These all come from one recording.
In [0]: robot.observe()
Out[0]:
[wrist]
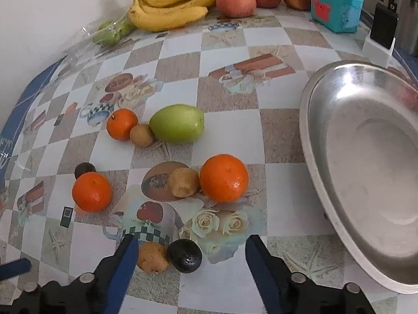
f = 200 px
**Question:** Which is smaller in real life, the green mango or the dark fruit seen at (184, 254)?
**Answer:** The dark fruit.

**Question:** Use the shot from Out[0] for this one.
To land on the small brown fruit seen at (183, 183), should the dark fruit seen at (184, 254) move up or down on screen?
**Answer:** Up.

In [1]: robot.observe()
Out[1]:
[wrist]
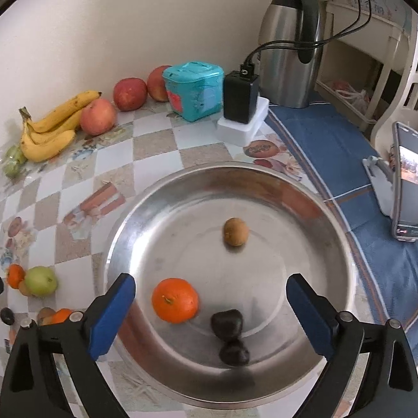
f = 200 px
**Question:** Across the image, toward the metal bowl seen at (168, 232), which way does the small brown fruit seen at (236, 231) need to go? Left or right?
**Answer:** Left.

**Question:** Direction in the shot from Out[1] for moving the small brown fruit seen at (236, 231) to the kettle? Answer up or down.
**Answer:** Up.

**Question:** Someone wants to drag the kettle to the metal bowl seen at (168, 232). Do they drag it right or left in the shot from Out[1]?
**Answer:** Left.

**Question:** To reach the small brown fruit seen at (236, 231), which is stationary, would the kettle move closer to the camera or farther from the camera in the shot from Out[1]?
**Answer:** Closer.

